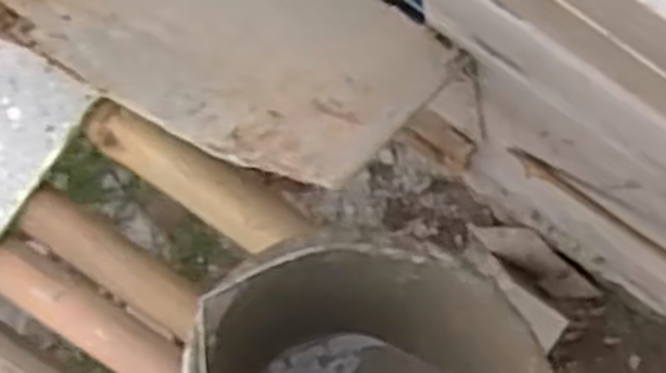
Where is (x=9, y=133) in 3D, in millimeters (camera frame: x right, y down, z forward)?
(-299, -48, 956)

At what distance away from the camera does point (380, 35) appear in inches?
36.21

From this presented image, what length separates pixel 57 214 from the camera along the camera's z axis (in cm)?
95.9

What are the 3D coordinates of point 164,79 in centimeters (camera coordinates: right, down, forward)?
(-13.1, -8.3, 80.5)

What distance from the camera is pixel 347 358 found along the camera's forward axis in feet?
3.113

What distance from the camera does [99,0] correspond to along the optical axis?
85.8 centimetres

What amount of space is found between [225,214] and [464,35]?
0.282m

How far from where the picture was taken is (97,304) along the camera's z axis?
94.6cm

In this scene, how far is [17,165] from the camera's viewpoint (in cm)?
95.6

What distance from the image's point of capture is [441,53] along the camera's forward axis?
0.925 m

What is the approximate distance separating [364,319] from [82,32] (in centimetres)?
34.2

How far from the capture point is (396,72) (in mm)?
879

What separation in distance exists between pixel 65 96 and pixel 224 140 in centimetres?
26.2

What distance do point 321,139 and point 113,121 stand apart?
258mm

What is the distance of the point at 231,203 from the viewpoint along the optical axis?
0.952m

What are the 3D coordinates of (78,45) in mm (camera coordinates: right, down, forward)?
(-197, -109, 803)

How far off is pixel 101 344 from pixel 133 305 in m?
0.046

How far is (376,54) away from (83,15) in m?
0.247
